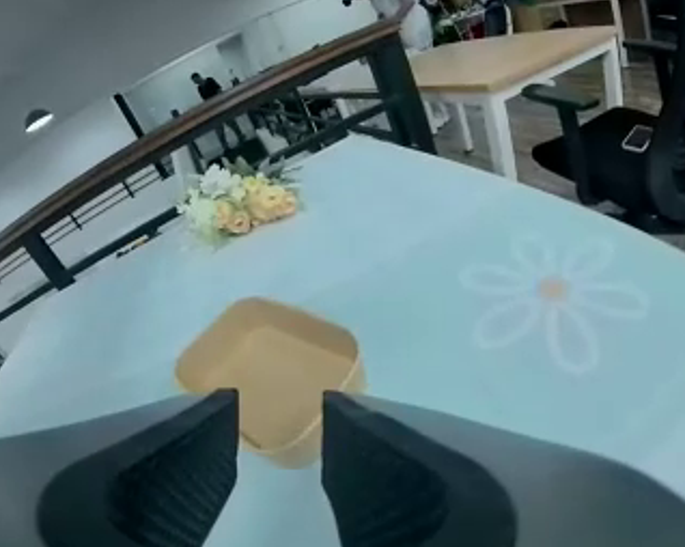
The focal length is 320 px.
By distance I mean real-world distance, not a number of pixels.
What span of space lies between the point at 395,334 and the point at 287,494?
0.508 ft

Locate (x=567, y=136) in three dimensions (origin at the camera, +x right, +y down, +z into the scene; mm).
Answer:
(649, -360, 813)

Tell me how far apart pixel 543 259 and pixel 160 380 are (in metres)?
0.42

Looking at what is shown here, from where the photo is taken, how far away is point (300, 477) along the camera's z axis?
0.22 metres

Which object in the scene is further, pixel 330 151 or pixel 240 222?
pixel 330 151

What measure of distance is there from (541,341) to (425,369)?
0.09m

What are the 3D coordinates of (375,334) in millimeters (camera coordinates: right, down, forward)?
(31, 55, 300)

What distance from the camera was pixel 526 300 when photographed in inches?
10.67

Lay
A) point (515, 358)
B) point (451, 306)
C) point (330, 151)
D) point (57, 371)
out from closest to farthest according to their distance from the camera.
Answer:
point (515, 358), point (451, 306), point (57, 371), point (330, 151)

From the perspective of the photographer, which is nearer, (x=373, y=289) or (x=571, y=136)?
(x=373, y=289)

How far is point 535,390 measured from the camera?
213mm

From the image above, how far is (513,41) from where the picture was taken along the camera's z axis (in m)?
1.20

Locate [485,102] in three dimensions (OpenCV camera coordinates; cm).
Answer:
(43.9, -48.7, 87.4)

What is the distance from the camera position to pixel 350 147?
741 millimetres

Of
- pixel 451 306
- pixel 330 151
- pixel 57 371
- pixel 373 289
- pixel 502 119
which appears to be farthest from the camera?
pixel 502 119

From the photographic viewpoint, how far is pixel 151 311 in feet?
1.51

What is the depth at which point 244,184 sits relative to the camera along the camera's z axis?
51.9cm

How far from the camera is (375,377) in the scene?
0.27 meters

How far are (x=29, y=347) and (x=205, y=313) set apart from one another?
0.51 meters

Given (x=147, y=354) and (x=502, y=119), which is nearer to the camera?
(x=147, y=354)

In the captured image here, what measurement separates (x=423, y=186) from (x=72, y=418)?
583 mm

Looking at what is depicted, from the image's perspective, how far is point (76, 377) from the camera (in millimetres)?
381

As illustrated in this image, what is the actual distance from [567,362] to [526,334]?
0.04 metres
